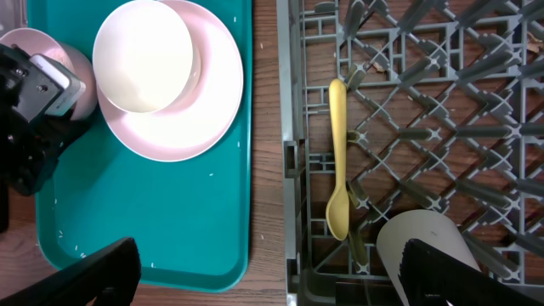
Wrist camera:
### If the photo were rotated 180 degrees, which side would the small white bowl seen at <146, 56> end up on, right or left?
Right

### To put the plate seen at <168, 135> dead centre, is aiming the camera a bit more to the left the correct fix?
Yes

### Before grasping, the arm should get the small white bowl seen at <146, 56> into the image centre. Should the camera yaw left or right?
Left

